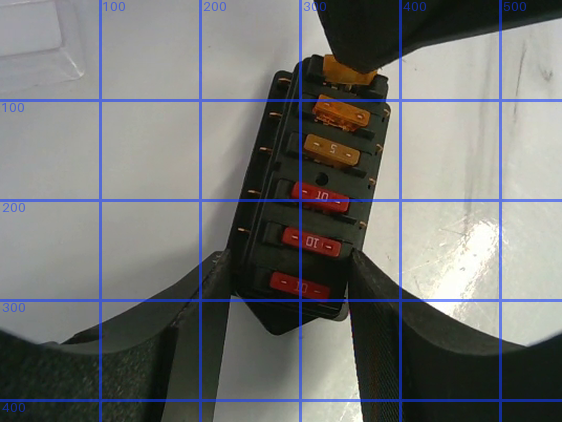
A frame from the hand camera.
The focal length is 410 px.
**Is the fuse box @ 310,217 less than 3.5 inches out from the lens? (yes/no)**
No

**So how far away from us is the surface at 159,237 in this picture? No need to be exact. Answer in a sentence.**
The camera is separated from the surface at 159,237 by 6 inches.

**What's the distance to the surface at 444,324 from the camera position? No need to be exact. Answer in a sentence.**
In this image, the depth of the surface at 444,324 is roughly 3 inches.

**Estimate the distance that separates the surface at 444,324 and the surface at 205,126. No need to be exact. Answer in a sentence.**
A string stretched from the surface at 444,324 to the surface at 205,126 would measure 5 inches.

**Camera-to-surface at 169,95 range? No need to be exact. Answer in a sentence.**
Along the camera's viewing axis, the surface at 169,95 is 7 inches out.

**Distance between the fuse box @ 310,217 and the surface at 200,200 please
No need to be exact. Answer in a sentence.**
The surface at 200,200 lies at a distance from the fuse box @ 310,217 of about 2 inches.

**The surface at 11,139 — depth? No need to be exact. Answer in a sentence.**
From the viewpoint of this photo, the surface at 11,139 is 6 inches away.

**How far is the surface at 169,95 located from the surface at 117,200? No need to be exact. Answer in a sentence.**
Between the surface at 169,95 and the surface at 117,200, the distance is 2 inches.

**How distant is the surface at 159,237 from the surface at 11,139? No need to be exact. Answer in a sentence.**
The straight-line distance between the surface at 11,139 and the surface at 159,237 is 3 inches.

